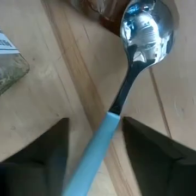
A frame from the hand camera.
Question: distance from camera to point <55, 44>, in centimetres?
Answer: About 9.1 centimetres from the camera.

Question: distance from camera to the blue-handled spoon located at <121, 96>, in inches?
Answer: Roughly 3.6 inches from the viewpoint.

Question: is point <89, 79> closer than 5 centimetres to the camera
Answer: No

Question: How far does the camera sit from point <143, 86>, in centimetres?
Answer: Its depth is about 10.2 centimetres.

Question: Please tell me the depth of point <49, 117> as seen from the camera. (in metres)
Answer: I'd estimate 0.101 metres.

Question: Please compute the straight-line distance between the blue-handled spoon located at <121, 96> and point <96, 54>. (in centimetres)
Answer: About 2.6 centimetres, straight-line.

